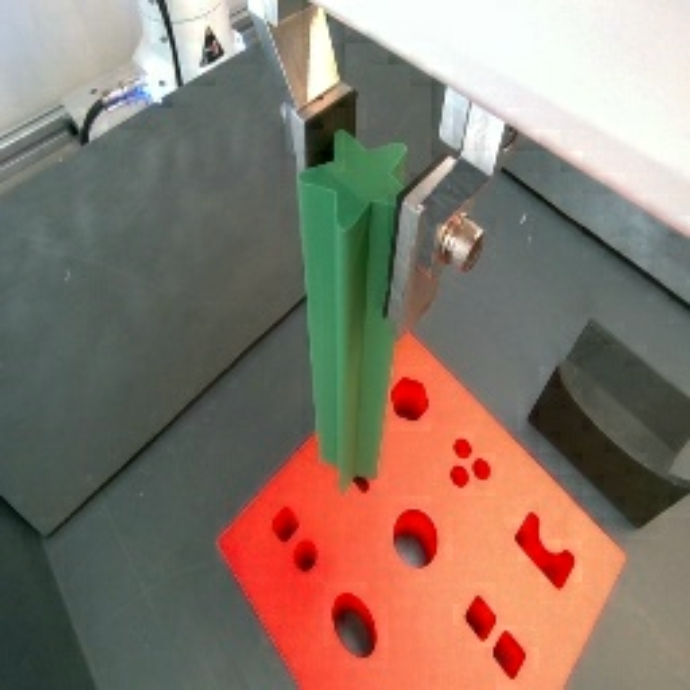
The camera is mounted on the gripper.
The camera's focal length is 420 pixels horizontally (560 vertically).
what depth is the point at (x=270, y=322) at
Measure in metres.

It's about 0.483m away.

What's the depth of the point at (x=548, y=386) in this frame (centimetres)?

About 38.9cm.

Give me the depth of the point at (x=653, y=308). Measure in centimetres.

Somewhere near 49.0cm.

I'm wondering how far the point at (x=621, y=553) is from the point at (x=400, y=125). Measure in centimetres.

Around 42.4cm, point to point.

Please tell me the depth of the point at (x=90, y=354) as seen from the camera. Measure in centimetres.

Looks like 38.8cm.

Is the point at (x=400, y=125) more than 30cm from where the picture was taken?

Yes.

